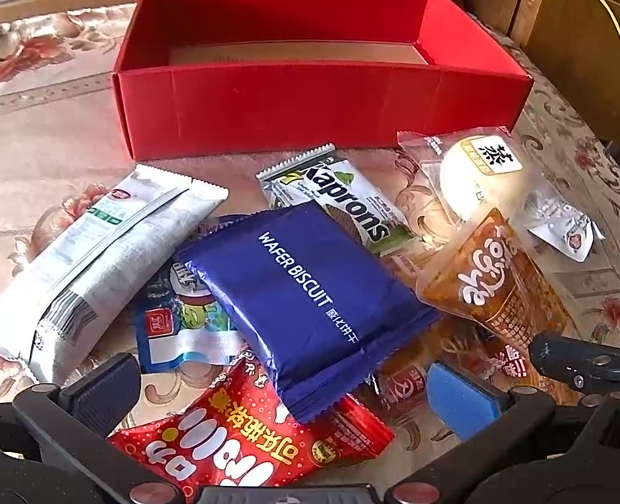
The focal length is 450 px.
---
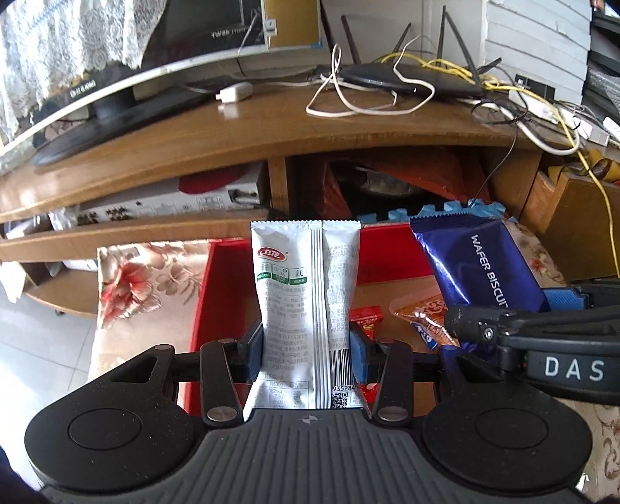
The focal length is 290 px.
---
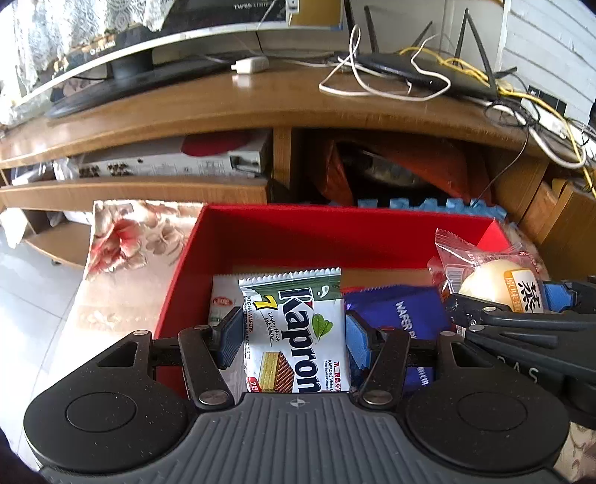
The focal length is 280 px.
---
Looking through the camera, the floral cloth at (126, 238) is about 29.7 centimetres away.
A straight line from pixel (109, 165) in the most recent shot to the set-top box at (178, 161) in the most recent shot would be 13.1 centimetres long.
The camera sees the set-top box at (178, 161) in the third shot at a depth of 31.8 centimetres.
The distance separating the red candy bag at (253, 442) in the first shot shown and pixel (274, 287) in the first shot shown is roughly 6.6 centimetres.
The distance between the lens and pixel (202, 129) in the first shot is 26.9 centimetres.
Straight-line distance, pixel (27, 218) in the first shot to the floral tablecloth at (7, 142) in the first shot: 9.6 centimetres.
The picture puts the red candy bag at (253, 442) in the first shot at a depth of 16.3 centimetres.
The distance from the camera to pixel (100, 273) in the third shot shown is 25.8 centimetres.
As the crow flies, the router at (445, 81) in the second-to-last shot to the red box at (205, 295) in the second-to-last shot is 46.1 centimetres.
